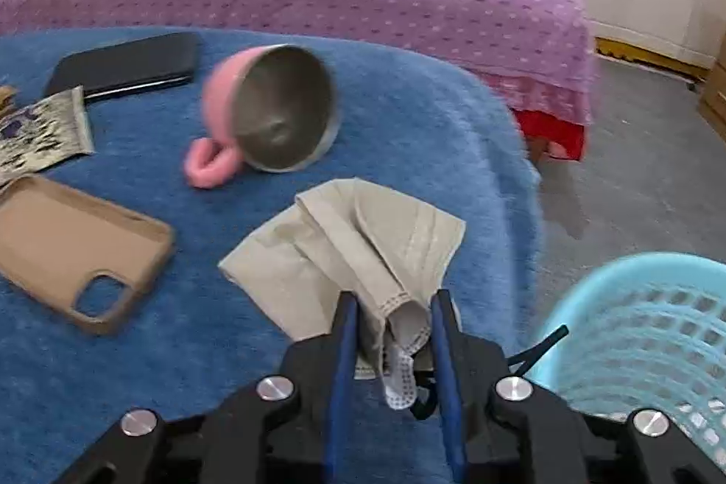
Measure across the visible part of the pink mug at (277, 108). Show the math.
Real size ≈ 8.5 cm
Edges: (205, 123), (335, 96)
Size in pixels = sqrt((335 - 205)^2 + (123 - 96)^2) = 133 px
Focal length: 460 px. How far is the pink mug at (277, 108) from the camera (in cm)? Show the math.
Distance from the camera = focal length * real size / size in pixels = 460 * 8.5 / 133 = 29.4 cm
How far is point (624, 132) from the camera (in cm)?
151.6
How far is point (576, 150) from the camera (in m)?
1.023
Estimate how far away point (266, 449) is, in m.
0.063
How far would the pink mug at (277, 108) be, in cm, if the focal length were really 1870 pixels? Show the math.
Distance from the camera = focal length * real size / size in pixels = 1870 * 8.5 / 133 = 119.5 cm
